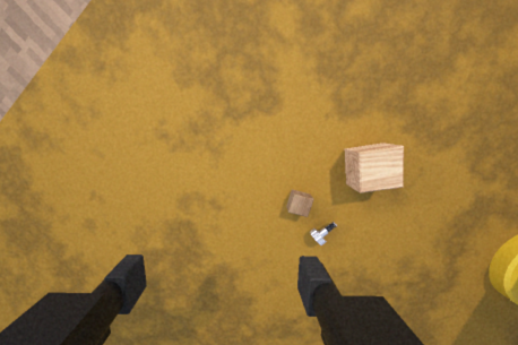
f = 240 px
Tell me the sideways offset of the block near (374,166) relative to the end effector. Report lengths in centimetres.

12.6 centimetres to the right, more or less.

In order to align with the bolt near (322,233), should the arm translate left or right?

I'd say right.

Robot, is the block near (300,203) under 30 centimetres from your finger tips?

Yes

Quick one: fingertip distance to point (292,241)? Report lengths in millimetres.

It measures 179 millimetres.

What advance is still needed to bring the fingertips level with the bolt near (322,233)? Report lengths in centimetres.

14.0 centimetres in the pointing direction.

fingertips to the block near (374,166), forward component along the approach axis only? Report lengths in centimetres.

Approximately 11.3 centimetres.

